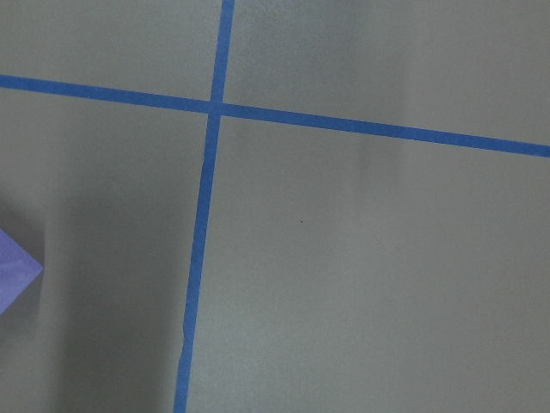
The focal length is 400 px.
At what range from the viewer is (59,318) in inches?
12.54

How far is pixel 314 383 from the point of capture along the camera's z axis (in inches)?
13.03

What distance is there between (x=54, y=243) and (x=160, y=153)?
111 millimetres

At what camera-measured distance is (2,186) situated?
0.314m

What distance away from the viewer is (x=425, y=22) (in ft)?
1.080

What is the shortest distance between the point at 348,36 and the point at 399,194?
136mm

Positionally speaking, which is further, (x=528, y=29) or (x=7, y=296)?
(x=528, y=29)

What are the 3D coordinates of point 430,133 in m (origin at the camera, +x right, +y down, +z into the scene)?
(0.130, -0.059, 0.331)

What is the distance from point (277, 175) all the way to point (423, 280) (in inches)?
5.95

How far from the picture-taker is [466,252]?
0.336 m

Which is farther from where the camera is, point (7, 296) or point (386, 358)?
point (386, 358)

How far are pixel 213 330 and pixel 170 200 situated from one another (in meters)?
0.113

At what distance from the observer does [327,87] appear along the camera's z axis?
0.326 meters

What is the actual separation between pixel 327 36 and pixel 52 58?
0.725 ft

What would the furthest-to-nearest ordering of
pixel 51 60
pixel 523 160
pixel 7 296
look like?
pixel 523 160 → pixel 51 60 → pixel 7 296

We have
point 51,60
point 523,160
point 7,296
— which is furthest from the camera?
point 523,160

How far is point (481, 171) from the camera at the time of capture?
335 mm

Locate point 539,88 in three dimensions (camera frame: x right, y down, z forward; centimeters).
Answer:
(22.4, -9.9, 33.6)

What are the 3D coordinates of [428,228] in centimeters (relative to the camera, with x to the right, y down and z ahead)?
(12.9, 2.0, 33.3)

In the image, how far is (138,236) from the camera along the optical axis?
0.320 meters

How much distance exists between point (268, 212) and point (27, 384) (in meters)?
0.238

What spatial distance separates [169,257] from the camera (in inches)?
12.68

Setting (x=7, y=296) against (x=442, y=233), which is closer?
(x=7, y=296)
